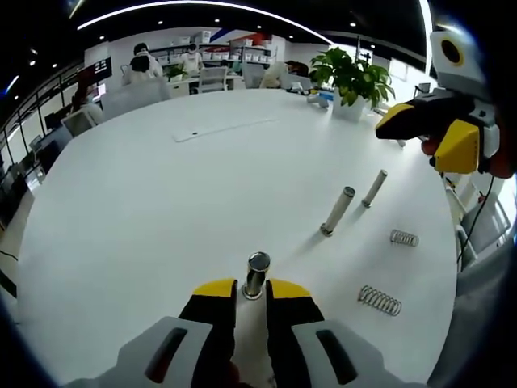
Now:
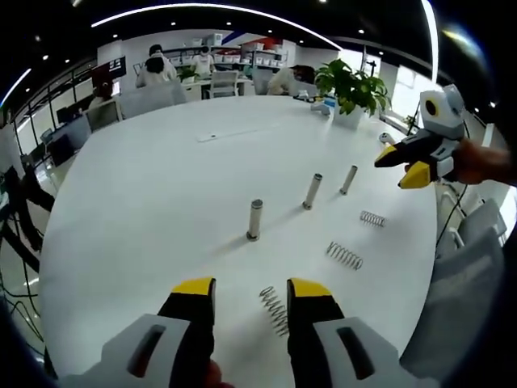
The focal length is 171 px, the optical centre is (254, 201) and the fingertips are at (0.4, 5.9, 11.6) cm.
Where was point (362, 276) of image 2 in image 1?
[399, 322]
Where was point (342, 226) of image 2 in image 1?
[372, 254]
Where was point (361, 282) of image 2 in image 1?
[396, 329]
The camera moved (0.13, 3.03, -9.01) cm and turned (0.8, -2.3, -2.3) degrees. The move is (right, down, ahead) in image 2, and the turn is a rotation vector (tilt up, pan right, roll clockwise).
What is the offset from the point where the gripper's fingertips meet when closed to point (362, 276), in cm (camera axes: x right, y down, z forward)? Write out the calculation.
In image 1: (399, 322)
Lens distortion: too large to triangulate
Estimated depth ~ 17.4 cm
Right of the camera ~ 14.1 cm
Down from the camera ~ 9.7 cm
From the fingertips = (right, down, depth) - fingertips = (14.1, 9.7, 17.4) - (0.4, 5.9, 11.6) = (13.7, 3.8, 5.8) cm
Would the fingertips close on that exact spot? no
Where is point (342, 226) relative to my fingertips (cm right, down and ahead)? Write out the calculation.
In image 1: (372, 254)
Lens distortion: too large to triangulate
Estimated depth ~ 23.4 cm
Right of the camera ~ 13.6 cm
Down from the camera ~ 3.9 cm
From the fingertips = (right, down, depth) - fingertips = (13.6, 3.9, 23.4) - (0.4, 5.9, 11.6) = (13.2, -2.0, 11.8) cm
Would the fingertips close on that exact spot? no
